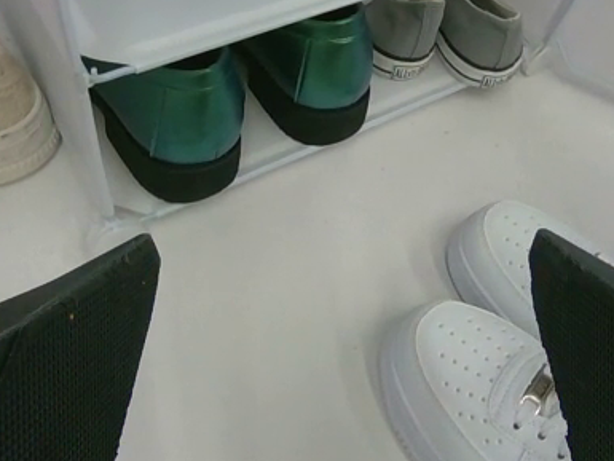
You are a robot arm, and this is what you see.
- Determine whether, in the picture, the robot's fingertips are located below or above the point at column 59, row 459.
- above
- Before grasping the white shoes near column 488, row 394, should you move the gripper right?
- yes
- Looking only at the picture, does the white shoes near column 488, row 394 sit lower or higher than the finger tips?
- lower
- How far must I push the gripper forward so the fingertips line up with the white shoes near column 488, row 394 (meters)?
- 0.041 m
